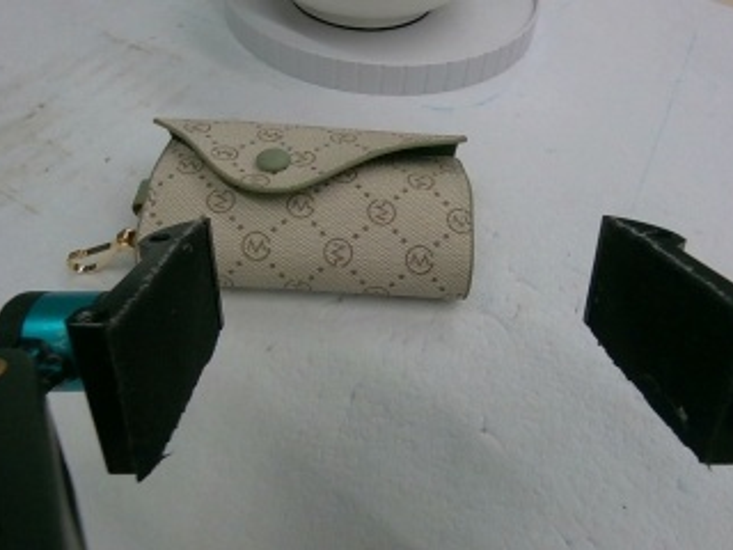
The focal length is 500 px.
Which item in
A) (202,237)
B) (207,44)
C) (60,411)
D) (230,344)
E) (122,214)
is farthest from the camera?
(207,44)

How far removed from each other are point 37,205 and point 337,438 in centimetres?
13.6

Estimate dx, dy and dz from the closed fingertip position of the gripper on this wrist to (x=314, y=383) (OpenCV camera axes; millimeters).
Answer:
(-23, 25, 29)

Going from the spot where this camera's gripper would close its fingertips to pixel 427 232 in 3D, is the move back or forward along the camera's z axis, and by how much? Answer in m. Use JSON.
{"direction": "forward", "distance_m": 0.035}

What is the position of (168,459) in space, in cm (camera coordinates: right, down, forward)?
(-5.1, 4.7, 12.7)

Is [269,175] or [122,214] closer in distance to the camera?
[269,175]

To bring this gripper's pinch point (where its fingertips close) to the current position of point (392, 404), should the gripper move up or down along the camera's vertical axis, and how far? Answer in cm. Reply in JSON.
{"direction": "down", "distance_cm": 3.0}

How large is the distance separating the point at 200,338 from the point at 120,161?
13.1 cm

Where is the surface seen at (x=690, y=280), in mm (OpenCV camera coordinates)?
(50, 1, 77)

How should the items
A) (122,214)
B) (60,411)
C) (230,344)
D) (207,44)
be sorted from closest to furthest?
(60,411), (230,344), (122,214), (207,44)

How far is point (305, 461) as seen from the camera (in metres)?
0.129

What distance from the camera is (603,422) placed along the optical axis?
0.458 ft

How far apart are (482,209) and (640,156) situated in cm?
8.1

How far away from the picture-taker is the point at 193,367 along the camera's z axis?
89 millimetres

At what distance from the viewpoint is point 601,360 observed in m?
0.151

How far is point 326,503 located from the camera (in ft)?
0.403

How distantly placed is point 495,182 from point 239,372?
0.121 meters

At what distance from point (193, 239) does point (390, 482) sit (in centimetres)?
7.9

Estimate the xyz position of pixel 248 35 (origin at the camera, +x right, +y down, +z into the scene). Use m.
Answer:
(-0.057, -0.115, 0.237)

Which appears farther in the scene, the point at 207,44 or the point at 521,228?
the point at 207,44

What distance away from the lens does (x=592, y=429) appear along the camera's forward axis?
0.138 meters

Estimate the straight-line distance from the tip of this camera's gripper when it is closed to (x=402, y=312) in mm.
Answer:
46

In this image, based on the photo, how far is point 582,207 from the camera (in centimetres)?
19.1

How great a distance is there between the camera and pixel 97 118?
8.11 inches

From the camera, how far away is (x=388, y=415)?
137 mm

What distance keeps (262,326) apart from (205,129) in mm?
67

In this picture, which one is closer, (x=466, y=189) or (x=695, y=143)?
(x=466, y=189)
